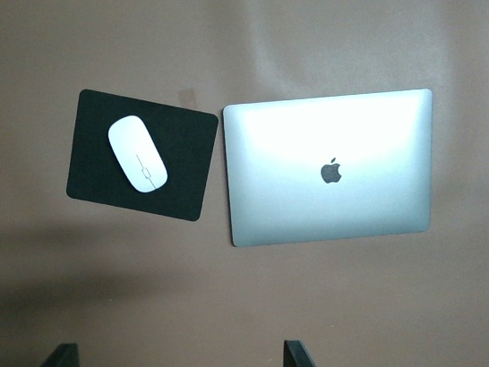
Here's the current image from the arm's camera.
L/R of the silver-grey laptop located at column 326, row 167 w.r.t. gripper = right
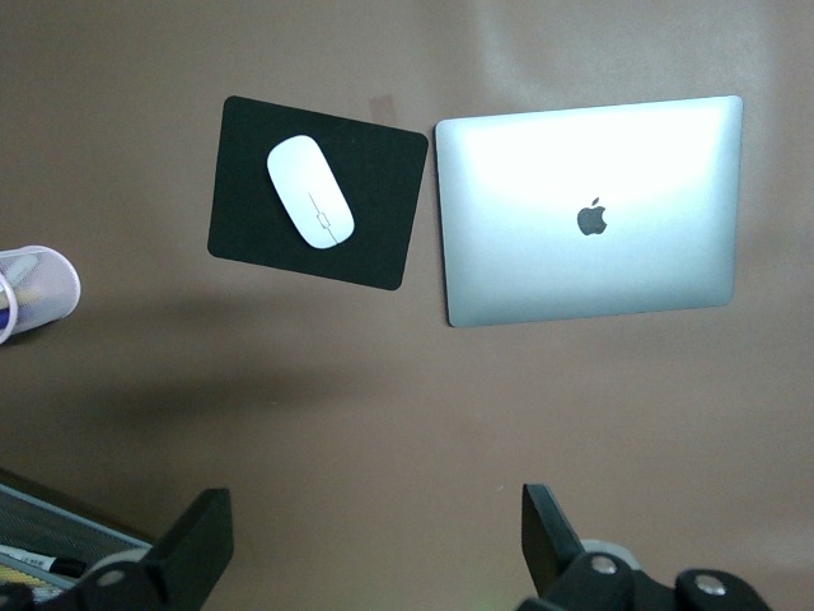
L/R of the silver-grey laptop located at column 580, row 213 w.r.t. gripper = right
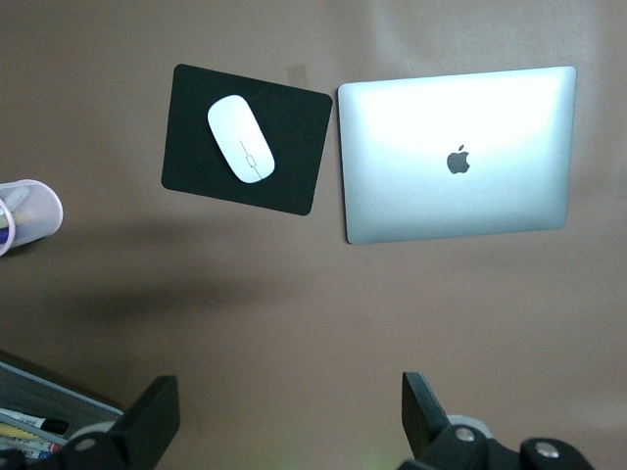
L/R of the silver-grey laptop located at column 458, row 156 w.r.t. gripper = right
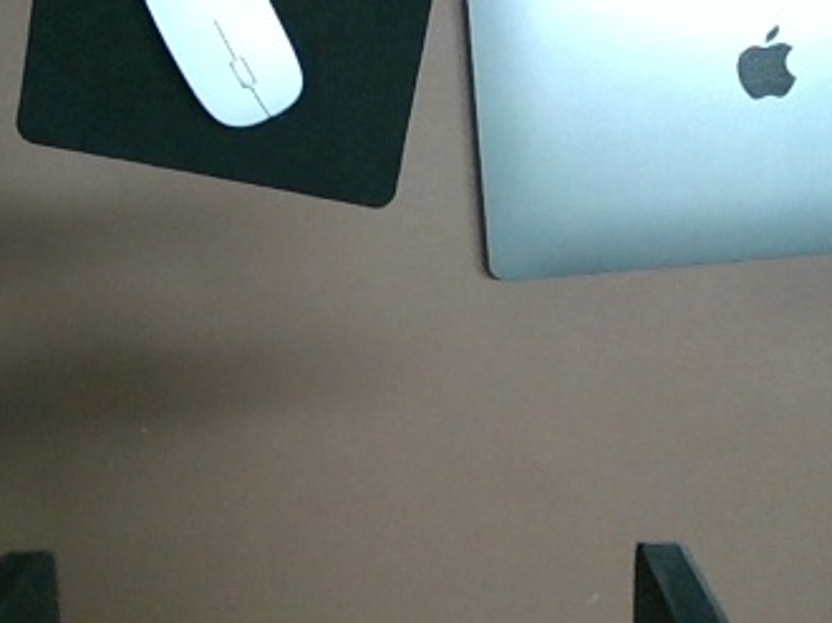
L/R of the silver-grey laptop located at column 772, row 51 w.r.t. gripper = right
